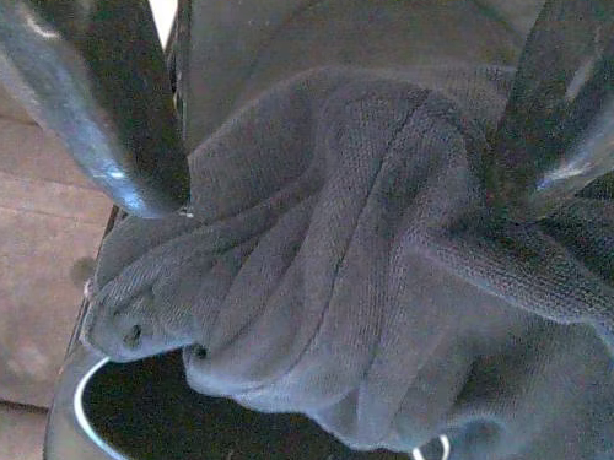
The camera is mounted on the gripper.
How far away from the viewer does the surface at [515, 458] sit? About 13.9 centimeters.
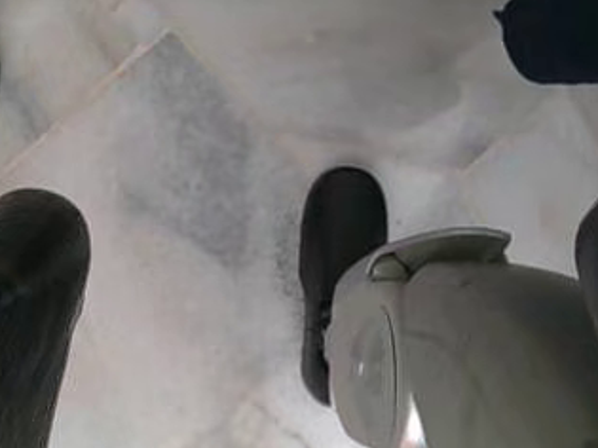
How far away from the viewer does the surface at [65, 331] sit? About 9.2 centimeters.
